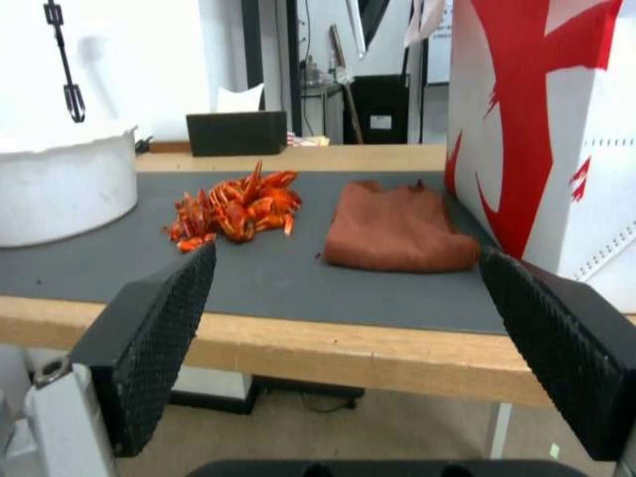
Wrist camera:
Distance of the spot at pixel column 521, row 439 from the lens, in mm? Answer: 1089 millimeters
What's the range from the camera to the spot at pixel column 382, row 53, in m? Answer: 2.716 meters
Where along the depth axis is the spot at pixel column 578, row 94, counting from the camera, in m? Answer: 0.216 meters
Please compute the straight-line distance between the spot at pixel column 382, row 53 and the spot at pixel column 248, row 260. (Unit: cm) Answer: 272.6 centimeters
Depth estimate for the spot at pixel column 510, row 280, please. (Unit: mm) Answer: 103 millimeters
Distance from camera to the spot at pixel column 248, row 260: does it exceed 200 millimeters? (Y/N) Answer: Y
